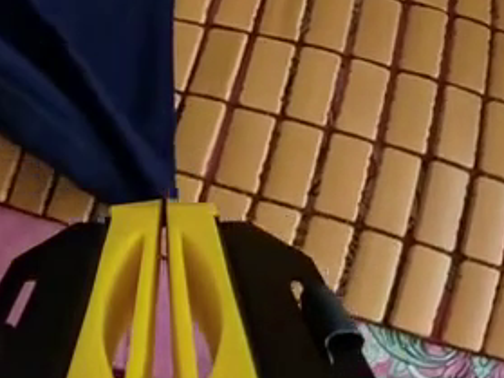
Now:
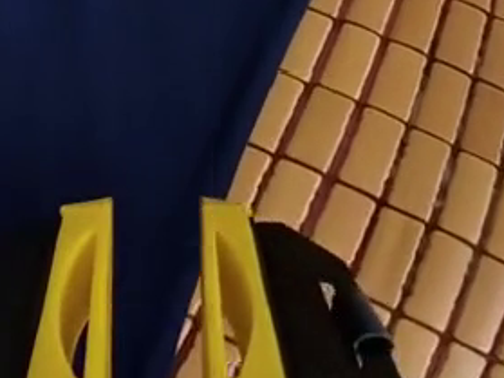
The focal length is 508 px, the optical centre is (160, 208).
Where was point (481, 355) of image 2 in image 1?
[383, 67]
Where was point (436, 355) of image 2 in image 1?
[341, 71]
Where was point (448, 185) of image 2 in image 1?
out of view
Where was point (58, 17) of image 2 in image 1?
out of view
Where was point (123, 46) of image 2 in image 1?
out of view
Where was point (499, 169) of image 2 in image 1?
out of view
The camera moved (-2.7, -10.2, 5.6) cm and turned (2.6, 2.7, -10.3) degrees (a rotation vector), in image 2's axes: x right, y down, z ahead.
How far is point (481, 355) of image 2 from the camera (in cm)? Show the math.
Match in image 1: (383, 67)
Lens distortion: too large to triangulate
Depth by eye: about 18.6 cm
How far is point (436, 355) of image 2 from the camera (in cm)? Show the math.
Match in image 1: (341, 71)
Lens distortion: too large to triangulate
Depth by eye: about 19.0 cm
